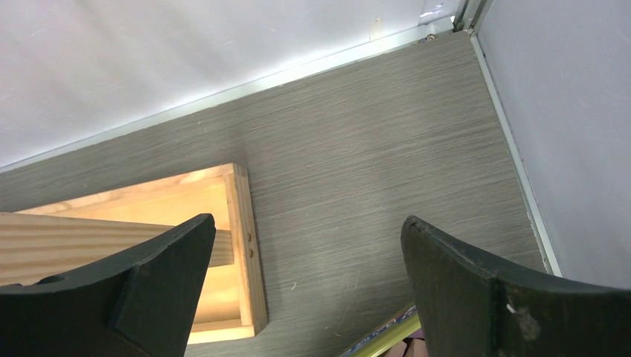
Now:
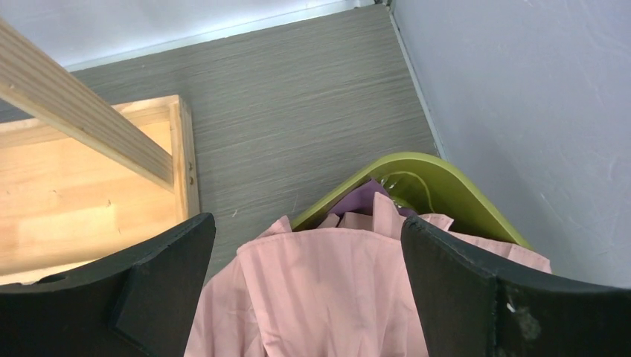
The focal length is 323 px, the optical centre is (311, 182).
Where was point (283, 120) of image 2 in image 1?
[344, 182]
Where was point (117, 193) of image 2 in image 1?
hidden
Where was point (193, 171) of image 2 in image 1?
[252, 241]
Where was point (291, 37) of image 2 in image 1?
[352, 82]
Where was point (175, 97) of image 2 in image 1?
[230, 166]
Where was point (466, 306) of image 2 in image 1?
on the gripper
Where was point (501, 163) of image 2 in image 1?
[628, 271]
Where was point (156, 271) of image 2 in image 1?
on the gripper
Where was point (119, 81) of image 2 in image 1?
[178, 139]
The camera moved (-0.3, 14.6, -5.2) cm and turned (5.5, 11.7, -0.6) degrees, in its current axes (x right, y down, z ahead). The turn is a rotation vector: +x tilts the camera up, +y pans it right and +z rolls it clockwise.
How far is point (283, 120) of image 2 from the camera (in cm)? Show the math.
Same point in image 1: (344, 182)
Lens distortion: small
Without the rotation = (344, 182) rotated by (-5.5, -11.7, 0.6) degrees = (278, 213)
Shift in y = 213 − 120 = 93 px
Pixels from centre = 213 − 182 = 31 px
Depth = (focal length × move down − pixels from centre × move ahead) ÷ shift = (323 × 14.6 − 31 × (-5.2)) ÷ 93 = (4715.8 − (-161.2)) ÷ 93 = 4877 ÷ 93 = 52.4 cm
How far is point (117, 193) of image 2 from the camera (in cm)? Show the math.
Same point in image 1: hidden, so can't triangulate
Depth ≈ 49.2 cm
